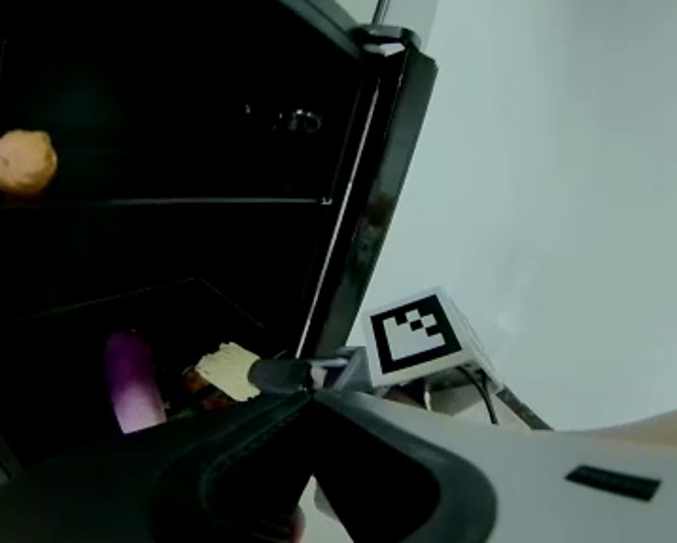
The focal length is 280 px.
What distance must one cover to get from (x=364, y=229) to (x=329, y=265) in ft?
0.196

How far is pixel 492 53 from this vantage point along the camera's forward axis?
0.770 metres

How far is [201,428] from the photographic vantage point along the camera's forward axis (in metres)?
0.076

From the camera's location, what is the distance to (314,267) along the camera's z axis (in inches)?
13.42

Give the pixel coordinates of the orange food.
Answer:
[21,163]

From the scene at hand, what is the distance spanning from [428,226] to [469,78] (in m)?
0.508

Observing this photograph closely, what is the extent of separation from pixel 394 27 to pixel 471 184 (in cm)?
83.3

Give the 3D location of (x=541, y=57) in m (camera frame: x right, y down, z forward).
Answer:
(0.842, -0.830, 0.857)

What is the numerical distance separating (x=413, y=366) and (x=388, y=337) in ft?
0.092

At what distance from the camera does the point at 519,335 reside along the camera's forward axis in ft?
2.867

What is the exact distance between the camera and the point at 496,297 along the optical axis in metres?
0.947

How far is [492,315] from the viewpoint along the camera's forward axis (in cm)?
94.6

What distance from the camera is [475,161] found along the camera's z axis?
36.09 inches

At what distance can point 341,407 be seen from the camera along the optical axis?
0.095 metres

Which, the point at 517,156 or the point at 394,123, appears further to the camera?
the point at 517,156

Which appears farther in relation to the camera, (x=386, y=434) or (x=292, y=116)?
(x=292, y=116)

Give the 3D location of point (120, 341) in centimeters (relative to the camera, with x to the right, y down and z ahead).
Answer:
(-20.4, 7.0, 22.3)
